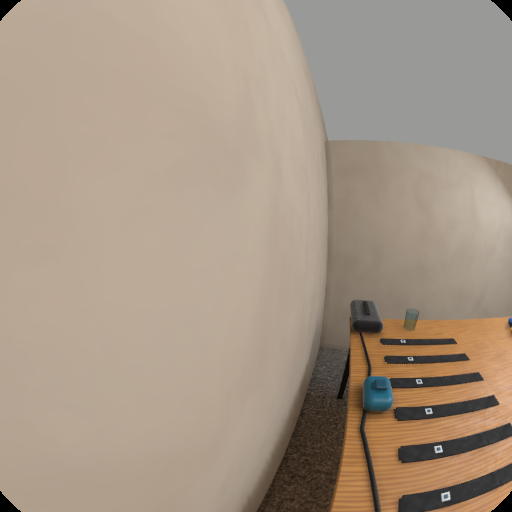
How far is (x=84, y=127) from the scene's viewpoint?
0.072m

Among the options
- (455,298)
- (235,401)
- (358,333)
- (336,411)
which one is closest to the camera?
(235,401)

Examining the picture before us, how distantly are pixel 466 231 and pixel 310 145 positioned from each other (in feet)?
6.412

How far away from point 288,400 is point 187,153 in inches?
33.70

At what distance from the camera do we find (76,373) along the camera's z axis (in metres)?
0.073

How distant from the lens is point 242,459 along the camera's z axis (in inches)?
11.42

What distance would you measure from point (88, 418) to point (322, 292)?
1.730 meters

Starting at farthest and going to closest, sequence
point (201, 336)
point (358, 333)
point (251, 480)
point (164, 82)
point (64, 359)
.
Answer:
point (358, 333), point (251, 480), point (201, 336), point (164, 82), point (64, 359)

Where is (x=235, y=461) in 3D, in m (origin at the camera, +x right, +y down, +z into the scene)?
(-0.039, 0.391, 0.260)

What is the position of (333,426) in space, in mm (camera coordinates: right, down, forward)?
(537, 1181, 1043)

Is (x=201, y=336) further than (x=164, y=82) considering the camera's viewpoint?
Yes

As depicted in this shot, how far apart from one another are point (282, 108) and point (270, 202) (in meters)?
0.271

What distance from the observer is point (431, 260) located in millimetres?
1547

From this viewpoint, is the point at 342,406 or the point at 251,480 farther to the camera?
the point at 342,406

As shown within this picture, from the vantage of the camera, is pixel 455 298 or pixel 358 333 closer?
pixel 358 333

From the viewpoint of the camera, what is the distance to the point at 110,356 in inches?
3.84

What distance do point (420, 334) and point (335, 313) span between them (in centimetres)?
111.4

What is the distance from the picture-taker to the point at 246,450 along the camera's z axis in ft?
1.010

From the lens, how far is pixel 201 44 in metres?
0.137

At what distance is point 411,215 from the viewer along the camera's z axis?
5.200 ft

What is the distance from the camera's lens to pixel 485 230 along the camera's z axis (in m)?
1.216

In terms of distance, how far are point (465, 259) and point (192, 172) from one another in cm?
249.9

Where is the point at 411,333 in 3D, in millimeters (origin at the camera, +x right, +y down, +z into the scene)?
(929, 463, 951)
